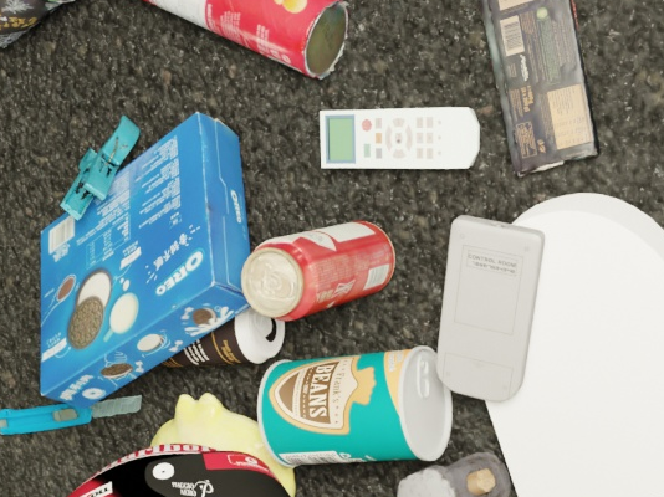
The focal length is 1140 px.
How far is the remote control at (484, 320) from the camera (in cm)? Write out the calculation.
Opposite edges: (499, 221), (474, 397)
True size across the line of sight ≈ 14.5 cm
Size in the image = √((499 - 474)² + (397 - 221)²) = 178 px
Depth = focal length × true size / size in the image = 1140 × 14.5 / 178 = 92.9 cm
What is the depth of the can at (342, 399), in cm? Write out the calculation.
Opposite edges: (257, 411), (452, 402)
True size across the line of sight ≈ 17.4 cm
Size in the image = √((452 - 257)² + (411 - 402)²) = 195 px
Depth = focal length × true size / size in the image = 1140 × 17.4 / 195 = 101.7 cm
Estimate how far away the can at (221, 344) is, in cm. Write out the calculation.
Opposite edges: (170, 357), (277, 353)
True size across the line of sight ≈ 10.2 cm
Size in the image = √((277 - 170)² + (357 - 353)²) = 107 px
Depth = focal length × true size / size in the image = 1140 × 10.2 / 107 = 108.7 cm
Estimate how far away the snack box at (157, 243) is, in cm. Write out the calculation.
Opposite edges: (223, 124), (46, 396)
True size across the line of sight ≈ 30.2 cm
Size in the image = √((223 - 46)² + (396 - 124)²) = 325 px
Depth = focal length × true size / size in the image = 1140 × 30.2 / 325 = 105.9 cm
